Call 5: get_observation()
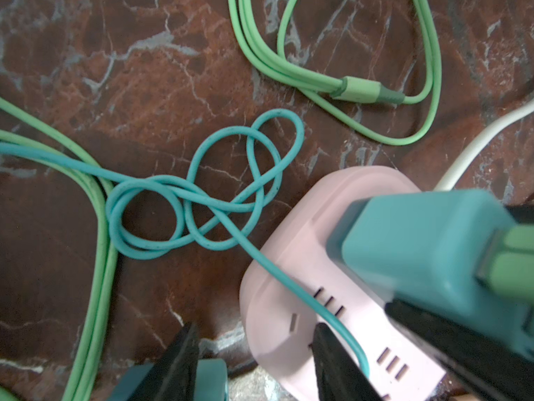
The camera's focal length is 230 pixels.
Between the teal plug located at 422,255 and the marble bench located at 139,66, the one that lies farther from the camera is the marble bench.
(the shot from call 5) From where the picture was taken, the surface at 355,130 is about 13.8 cm away.
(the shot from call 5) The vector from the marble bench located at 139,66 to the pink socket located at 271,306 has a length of 11.6 cm.
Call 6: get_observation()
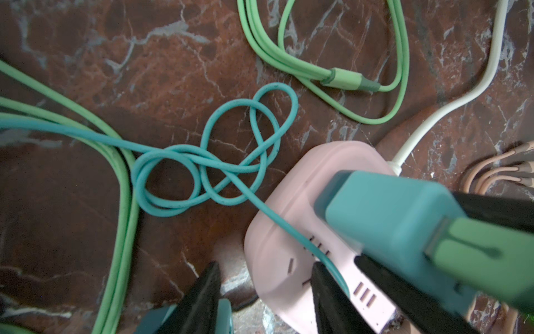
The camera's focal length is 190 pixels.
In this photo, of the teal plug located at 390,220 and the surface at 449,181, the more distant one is the surface at 449,181.
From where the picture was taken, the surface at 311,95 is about 12.5 cm away.
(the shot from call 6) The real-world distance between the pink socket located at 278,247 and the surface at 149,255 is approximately 7.2 cm.
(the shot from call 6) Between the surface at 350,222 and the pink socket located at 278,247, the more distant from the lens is the pink socket located at 278,247.
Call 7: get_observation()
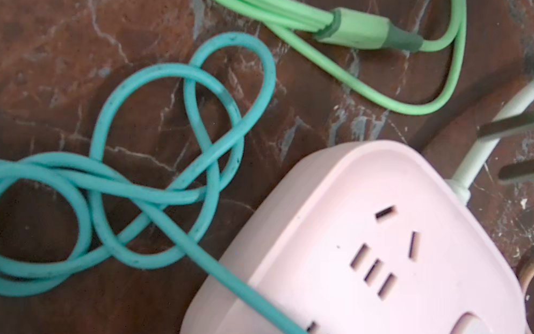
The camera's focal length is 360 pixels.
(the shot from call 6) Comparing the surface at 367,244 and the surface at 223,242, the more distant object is the surface at 223,242.
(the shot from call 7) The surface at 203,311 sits 9.7 cm from the camera.
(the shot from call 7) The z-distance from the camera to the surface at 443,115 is 16.1 cm.
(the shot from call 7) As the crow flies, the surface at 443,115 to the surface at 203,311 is 12.4 cm.
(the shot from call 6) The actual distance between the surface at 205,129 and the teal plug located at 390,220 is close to 9.3 cm.
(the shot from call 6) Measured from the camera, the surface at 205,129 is 10.5 cm away.
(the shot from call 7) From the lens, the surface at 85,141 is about 10.1 cm away.
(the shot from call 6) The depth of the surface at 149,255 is 10.3 cm.
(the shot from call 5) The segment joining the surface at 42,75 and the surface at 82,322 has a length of 10.3 cm.
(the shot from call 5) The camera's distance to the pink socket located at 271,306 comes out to 9.2 cm.
